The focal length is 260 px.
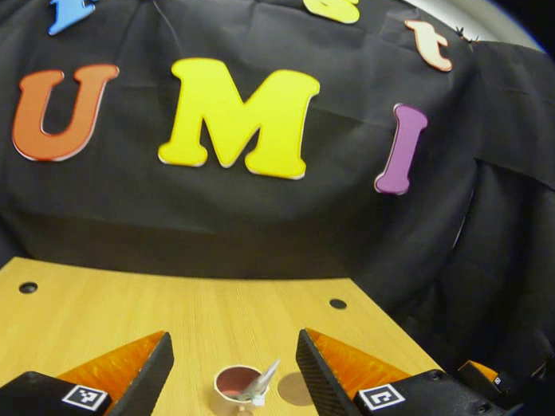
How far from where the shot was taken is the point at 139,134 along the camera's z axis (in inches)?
18.68

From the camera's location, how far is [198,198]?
0.552 metres

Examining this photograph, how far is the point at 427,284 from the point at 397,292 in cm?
13.0

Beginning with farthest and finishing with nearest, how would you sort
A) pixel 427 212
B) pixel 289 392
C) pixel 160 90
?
1. pixel 427 212
2. pixel 160 90
3. pixel 289 392

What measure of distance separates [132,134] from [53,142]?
20.9 cm

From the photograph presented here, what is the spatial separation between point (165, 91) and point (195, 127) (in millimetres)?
121

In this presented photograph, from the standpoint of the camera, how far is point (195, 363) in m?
0.333

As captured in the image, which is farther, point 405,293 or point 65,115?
point 405,293

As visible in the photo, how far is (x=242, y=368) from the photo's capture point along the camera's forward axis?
267 mm

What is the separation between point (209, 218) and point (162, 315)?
0.269 meters

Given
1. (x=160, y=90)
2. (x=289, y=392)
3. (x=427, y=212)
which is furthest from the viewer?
(x=427, y=212)

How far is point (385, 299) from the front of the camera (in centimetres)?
80.0

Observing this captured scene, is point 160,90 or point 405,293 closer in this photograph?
point 160,90

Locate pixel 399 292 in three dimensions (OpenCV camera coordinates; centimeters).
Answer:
(45.0, 32.7, 79.2)

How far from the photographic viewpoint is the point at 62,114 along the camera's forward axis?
0.393 meters

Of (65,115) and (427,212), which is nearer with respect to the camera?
(65,115)

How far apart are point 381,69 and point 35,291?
108.9 centimetres

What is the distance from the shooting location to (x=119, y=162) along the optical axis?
474 millimetres

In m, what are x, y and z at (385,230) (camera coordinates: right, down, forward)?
(0.339, 0.072, 0.742)

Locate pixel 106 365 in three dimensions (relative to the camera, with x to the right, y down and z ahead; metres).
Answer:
(-0.073, 0.078, 0.072)

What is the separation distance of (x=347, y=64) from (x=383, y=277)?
740 mm

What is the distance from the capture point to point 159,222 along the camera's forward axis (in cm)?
53.6

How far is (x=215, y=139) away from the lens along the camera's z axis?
20.82 inches
